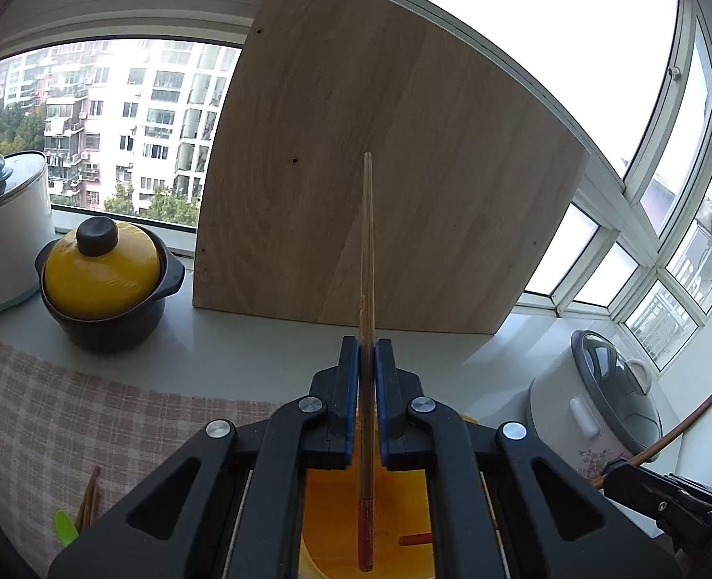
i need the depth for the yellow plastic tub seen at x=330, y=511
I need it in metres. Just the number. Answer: 0.215
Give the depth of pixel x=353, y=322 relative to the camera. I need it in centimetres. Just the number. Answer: 42.7
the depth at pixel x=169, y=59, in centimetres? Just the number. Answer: 23.6
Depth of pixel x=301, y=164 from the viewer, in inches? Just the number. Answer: 11.0
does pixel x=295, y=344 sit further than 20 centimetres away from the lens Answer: yes
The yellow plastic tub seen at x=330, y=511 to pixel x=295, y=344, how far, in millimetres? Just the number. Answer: 212
